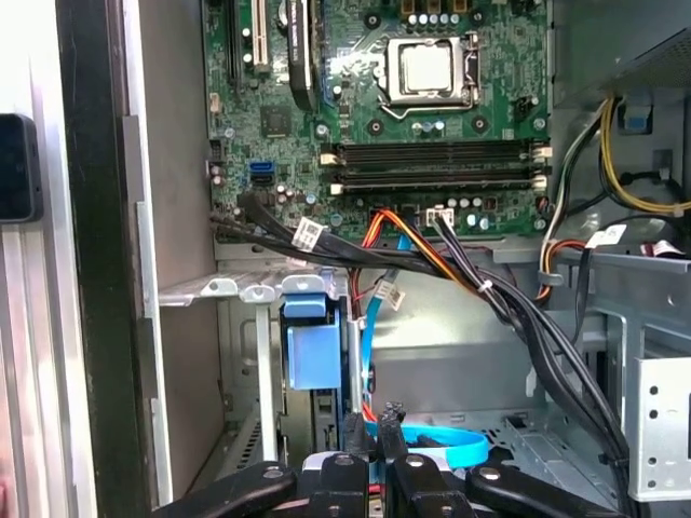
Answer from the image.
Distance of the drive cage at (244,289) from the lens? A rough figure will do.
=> about 17 centimeters
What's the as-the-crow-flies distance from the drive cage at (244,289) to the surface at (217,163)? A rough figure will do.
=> about 16 centimeters
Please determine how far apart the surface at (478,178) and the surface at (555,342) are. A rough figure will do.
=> about 12 centimeters
